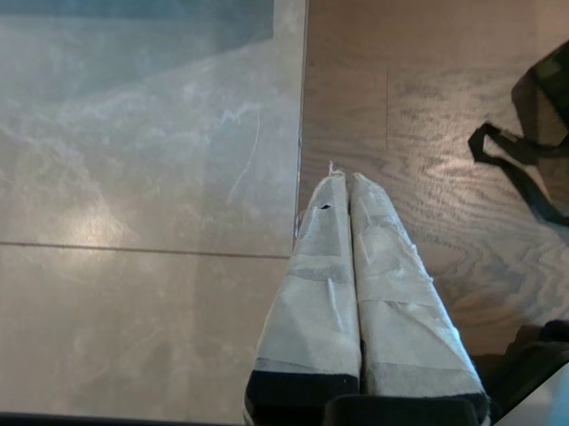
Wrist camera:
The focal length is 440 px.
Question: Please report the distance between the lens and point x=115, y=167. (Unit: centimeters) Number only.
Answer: 66.5

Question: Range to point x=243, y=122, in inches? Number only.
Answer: 25.9

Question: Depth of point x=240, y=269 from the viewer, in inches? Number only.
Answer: 24.8

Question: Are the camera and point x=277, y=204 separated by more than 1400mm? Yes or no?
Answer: No.

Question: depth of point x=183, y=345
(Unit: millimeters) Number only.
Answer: 623

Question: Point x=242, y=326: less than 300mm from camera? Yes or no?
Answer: No.

